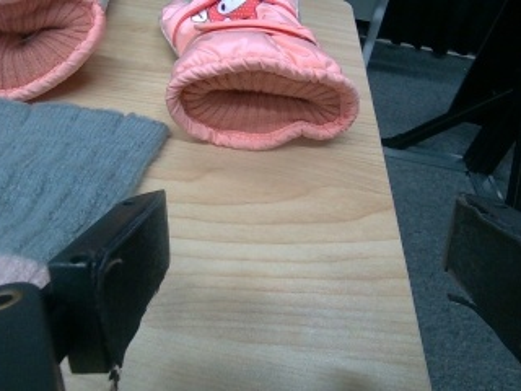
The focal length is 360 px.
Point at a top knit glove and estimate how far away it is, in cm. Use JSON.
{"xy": [44, 162], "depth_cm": 15.3}
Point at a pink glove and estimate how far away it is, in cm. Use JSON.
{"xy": [261, 92], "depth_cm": 19.0}
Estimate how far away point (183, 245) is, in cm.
14.6
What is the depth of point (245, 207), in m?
0.165
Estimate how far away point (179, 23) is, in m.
0.234
